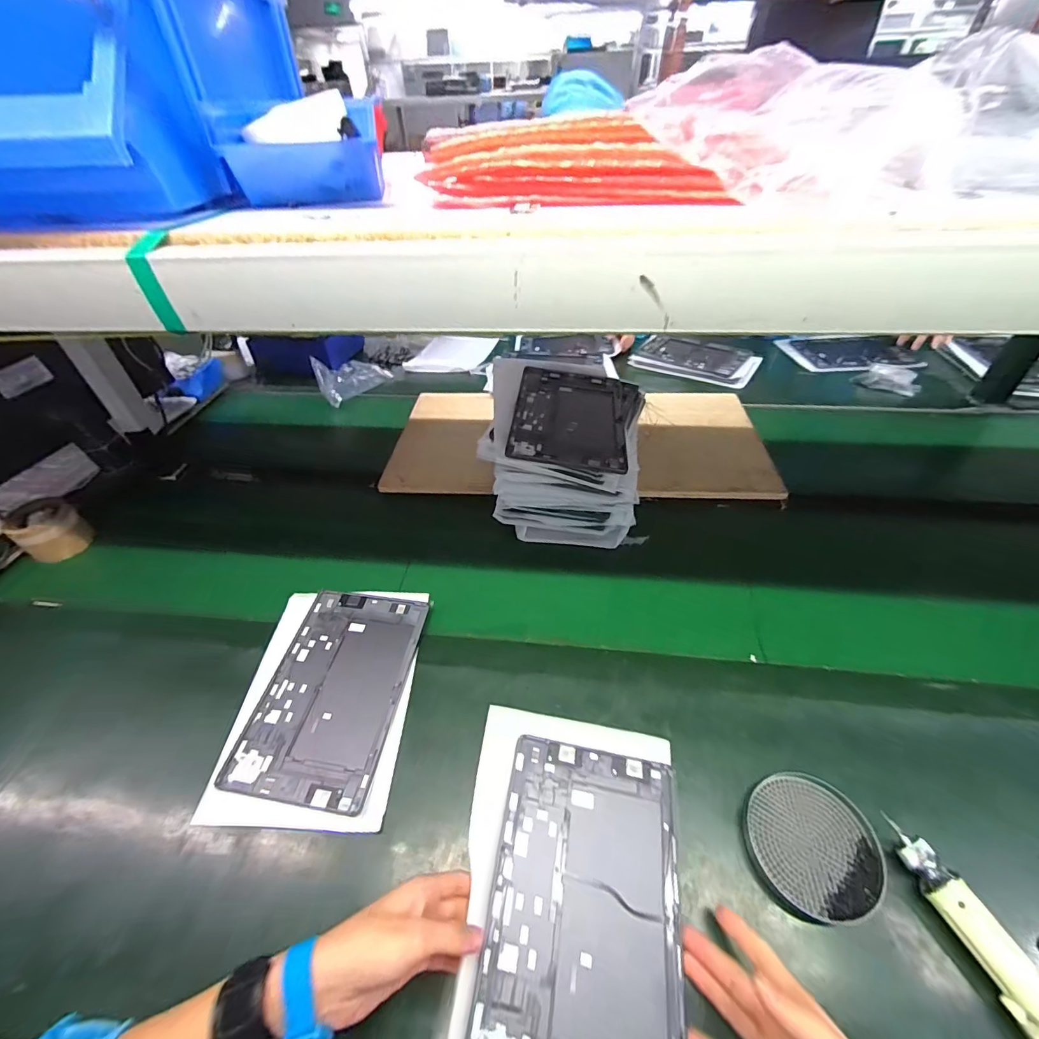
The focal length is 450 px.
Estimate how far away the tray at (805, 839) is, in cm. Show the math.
Endpoints: (813, 776), (813, 922)
True size ≈ 14.0 cm
Size in pixels = 922 − 776 = 146 px
Distance = focal length × true size / size in pixels = 450 × 14.0 / 146 = 43.2 cm
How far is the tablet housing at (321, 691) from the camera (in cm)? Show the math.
Endpoints: (370, 592), (283, 804)
True size ≈ 28.6 cm
Size in pixels = √((370 − 283)² + (804 − 592)²) = 229 px
Distance = focal length × true size / size in pixels = 450 × 28.6 / 229 = 56.2 cm
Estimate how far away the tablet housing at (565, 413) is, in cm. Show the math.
Endpoints: (515, 401), (630, 424)
True size ≈ 18.3 cm
Size in pixels = √((630 − 515)² + (424 − 401)²) = 117 px
Distance = focal length × true size / size in pixels = 450 × 18.3 / 117 = 70.4 cm
